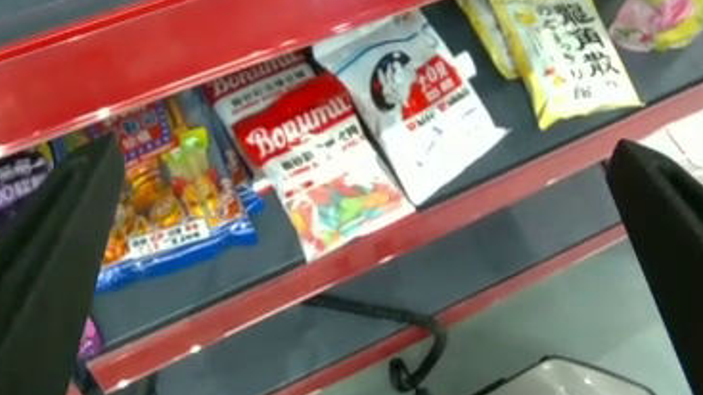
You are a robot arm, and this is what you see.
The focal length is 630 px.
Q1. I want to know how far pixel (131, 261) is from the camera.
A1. 57.3 cm.

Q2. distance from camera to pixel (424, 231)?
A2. 67.9 cm.

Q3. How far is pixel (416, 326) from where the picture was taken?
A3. 102.6 cm.

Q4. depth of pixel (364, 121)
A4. 66.3 cm.

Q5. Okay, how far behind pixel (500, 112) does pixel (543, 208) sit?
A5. 40.9 cm.

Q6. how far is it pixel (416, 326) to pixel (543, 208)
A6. 31.4 cm.

